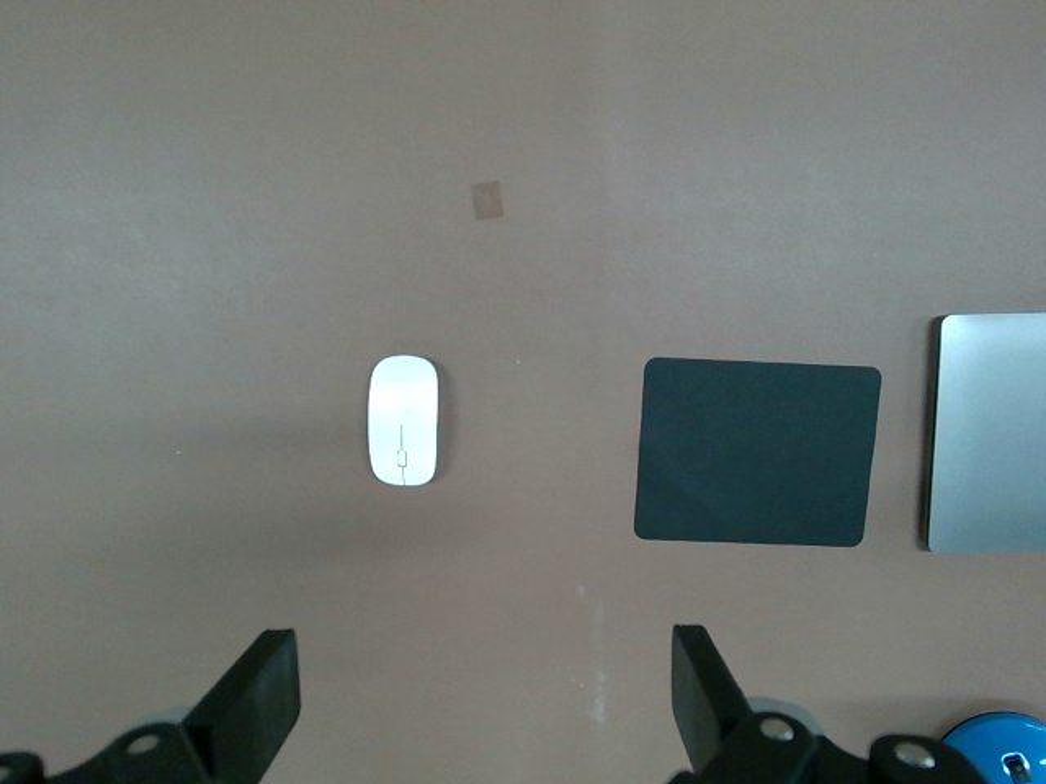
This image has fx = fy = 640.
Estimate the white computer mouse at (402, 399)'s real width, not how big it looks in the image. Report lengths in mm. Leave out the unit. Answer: 58
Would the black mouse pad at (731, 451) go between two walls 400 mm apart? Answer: yes
